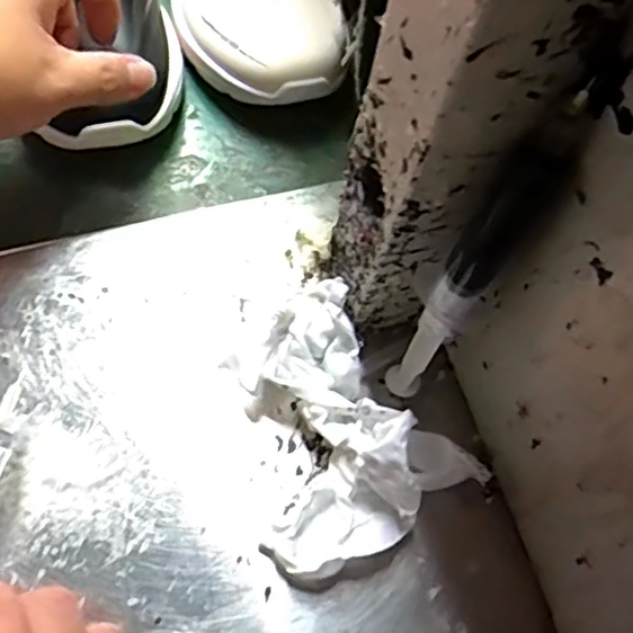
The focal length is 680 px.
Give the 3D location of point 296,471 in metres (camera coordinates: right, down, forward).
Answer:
(-0.009, 0.066, 0.288)

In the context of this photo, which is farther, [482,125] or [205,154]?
[205,154]

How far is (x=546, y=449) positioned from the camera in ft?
0.802

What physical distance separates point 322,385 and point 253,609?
94 mm

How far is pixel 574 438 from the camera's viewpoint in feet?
0.736

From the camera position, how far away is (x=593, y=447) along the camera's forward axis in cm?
21.5

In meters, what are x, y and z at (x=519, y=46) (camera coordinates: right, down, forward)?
(0.046, -0.061, 0.156)

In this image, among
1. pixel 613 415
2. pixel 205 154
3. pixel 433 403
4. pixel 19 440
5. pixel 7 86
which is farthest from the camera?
pixel 205 154

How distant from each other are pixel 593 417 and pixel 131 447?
18.2 centimetres

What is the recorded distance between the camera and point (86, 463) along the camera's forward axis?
0.918ft

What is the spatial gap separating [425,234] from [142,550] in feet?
0.548

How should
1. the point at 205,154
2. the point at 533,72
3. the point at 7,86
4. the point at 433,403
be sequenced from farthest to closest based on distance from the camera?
the point at 205,154
the point at 433,403
the point at 7,86
the point at 533,72

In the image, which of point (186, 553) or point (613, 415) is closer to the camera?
point (613, 415)

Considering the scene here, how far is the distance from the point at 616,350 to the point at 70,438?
215 millimetres

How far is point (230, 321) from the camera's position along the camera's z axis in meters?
0.312

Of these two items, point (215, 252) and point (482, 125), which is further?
point (215, 252)

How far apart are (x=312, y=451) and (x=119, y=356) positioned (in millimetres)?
96

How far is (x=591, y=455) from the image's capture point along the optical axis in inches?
8.56

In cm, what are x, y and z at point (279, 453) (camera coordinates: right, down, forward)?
(-1.6, 5.9, 29.1)

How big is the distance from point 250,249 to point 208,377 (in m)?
0.069

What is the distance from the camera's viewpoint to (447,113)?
0.172m

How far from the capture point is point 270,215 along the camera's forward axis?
0.338 meters

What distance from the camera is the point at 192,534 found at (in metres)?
0.274
